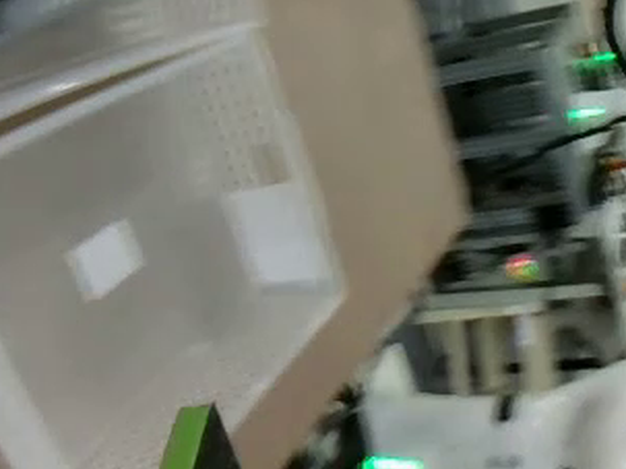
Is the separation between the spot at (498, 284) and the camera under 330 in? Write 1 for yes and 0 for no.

1

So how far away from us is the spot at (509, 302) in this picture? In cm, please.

about 353 cm

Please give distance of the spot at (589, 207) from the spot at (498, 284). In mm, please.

about 689 mm

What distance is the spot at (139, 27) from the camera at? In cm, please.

about 53 cm

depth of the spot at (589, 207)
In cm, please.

about 309 cm

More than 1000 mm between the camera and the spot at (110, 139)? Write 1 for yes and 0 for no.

0

